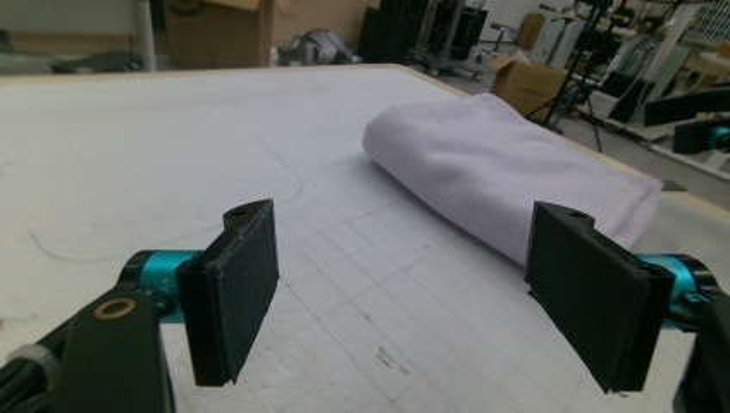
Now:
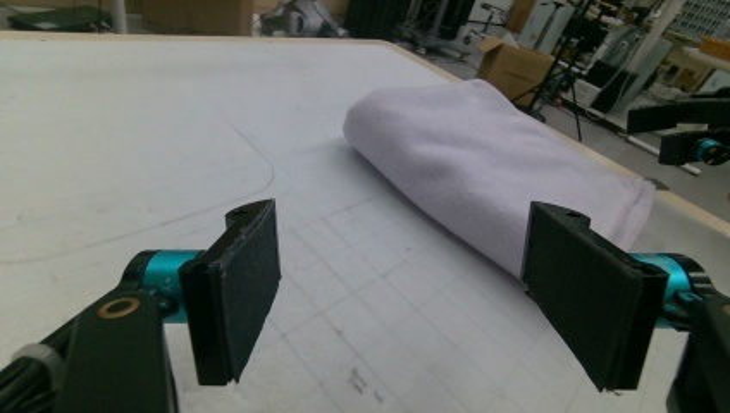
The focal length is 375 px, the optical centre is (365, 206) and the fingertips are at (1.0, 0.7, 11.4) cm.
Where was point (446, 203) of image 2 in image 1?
[459, 204]
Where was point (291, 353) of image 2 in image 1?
[326, 333]
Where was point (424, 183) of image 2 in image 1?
[438, 187]
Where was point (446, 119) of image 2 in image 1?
[457, 130]
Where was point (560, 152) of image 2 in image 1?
[568, 156]
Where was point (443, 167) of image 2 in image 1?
[455, 172]
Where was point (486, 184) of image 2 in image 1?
[495, 185]
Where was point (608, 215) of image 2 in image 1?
[614, 210]
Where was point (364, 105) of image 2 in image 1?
[380, 121]
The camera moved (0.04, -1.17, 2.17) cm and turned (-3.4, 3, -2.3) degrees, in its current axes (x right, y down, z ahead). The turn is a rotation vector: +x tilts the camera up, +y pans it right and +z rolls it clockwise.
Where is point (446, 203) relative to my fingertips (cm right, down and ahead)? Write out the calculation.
Match in image 1: (459, 204)
Lens distortion: small
With the camera's turn undone = (459, 204) rotated by (3.4, -3, 2.3) degrees = (439, 185)
Parallax in y = 185 - 203 = -18 px
Pixels from centre = 185 - 206 = -21 px
Depth = (focal length * move down - pixels from centre * move ahead) / parallax = (375 * (-1.17) - (-21) * 2.17) / (-18) = (-438.75 - (-45.57)) / (-18) = -393.18 / (-18) = 21.8 cm
Right of the camera = (x - centre x) * depth / focal length = (446 - 365) * 21.8 / 375 = 4.7 cm
Down from the camera = (y - centre y) * depth / focal length = (203 - 206) * 21.8 / 375 = -0.2 cm
From the fingertips = (right, down, depth) - fingertips = (4.7, -0.2, 21.8) - (1.0, 0.7, 11.4) = (3.7, -0.9, 10.4) cm
Between the fingers? no
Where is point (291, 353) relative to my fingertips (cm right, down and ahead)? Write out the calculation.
Match in image 1: (326, 333)
Lens distortion: small
With the camera's turn undone = (326, 333) rotated by (3.4, -3, 2.3) degrees = (302, 307)
Parallax in y = 307 - 353 = -46 px
Pixels from centre = 307 - 206 = 101 px
Depth = (focal length * move down - pixels from centre * move ahead) / parallax = (375 * (-1.17) - 101 * 2.17) / (-46) = (-438.75 - 219.17) / (-46) = -657.92 / (-46) = 14.3 cm
Right of the camera = (x - centre x) * depth / focal length = (291 - 365) * 14.3 / 375 = -2.8 cm
Down from the camera = (y - centre y) * depth / focal length = (353 - 206) * 14.3 / 375 = 5.6 cm
From the fingertips = (right, down, depth) - fingertips = (-2.8, 5.6, 14.3) - (1.0, 0.7, 11.4) = (-3.8, 4.9, 2.9) cm
Between the fingers? no
